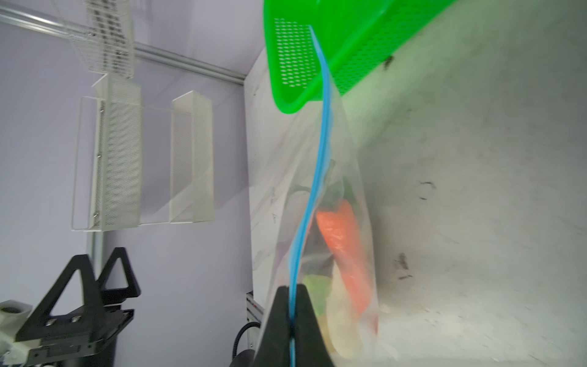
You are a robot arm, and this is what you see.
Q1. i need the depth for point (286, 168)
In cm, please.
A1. About 49.2 cm from the camera.

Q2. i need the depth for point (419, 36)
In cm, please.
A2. About 23.7 cm from the camera.

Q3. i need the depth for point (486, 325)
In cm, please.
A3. About 18.6 cm from the camera.

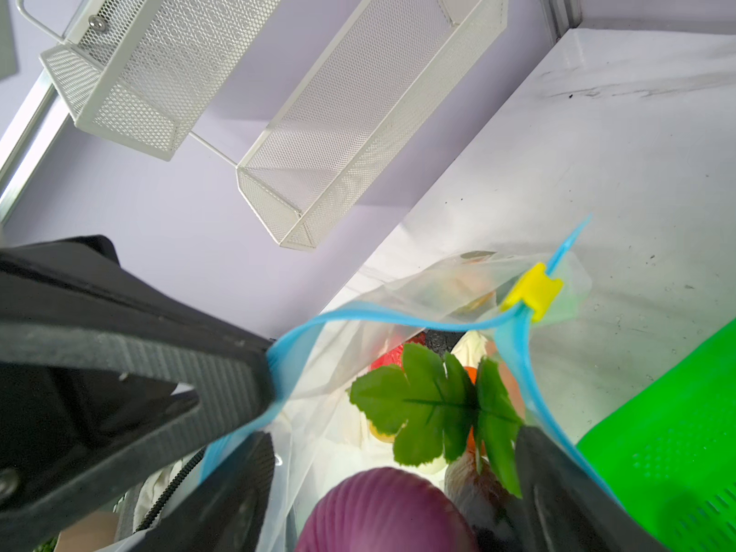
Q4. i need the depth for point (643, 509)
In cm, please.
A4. About 20.1 cm from the camera.

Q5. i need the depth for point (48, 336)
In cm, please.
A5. About 7.0 cm from the camera.

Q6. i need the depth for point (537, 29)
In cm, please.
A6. About 45.1 cm from the camera.

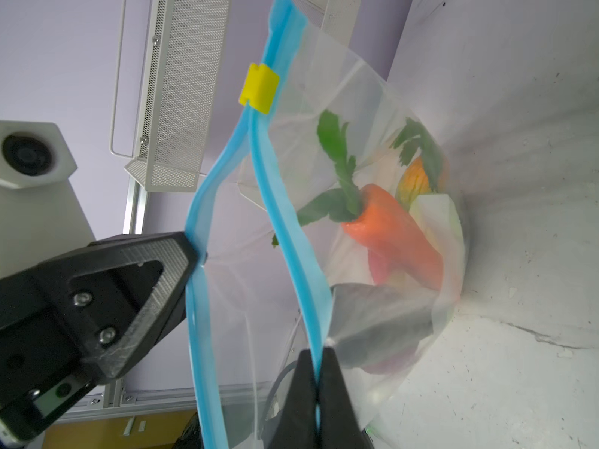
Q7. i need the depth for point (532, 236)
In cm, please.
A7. About 22.7 cm from the camera.

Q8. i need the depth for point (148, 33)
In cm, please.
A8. About 38.7 cm from the camera.

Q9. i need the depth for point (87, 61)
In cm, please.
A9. About 39.2 cm from the camera.

